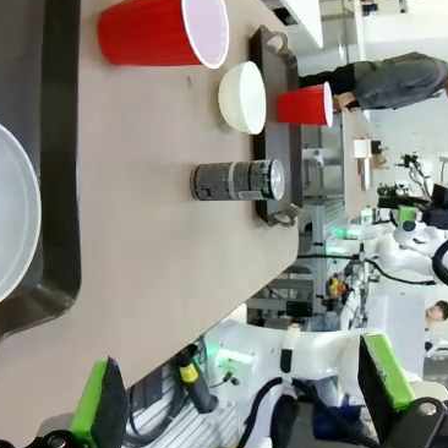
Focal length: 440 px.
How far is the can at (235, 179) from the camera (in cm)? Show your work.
Real size ≈ 12.1 cm
Edge pixels: (191, 179), (284, 179)
Apparent size = 284 − 191 = 93 px
Depth = focal length × real size ÷ apparent size = 440 × 12.1 ÷ 93 = 57.2 cm
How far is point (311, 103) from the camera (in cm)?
90.3
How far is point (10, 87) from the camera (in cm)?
30.7
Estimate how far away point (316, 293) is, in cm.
238.8
